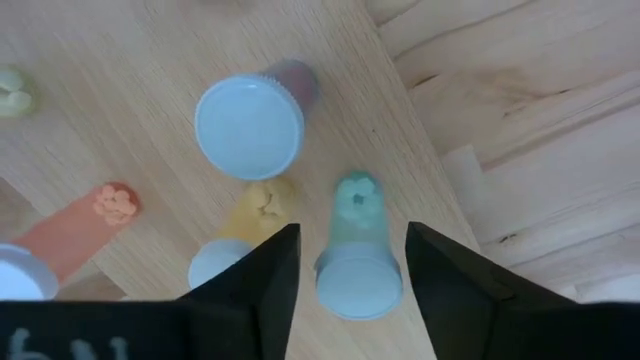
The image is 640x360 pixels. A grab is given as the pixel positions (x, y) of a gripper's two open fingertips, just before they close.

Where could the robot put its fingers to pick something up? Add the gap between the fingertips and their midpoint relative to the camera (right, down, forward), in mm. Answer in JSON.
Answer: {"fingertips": [[211, 44], [328, 150]], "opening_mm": 49, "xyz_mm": [-16, -25, 104]}

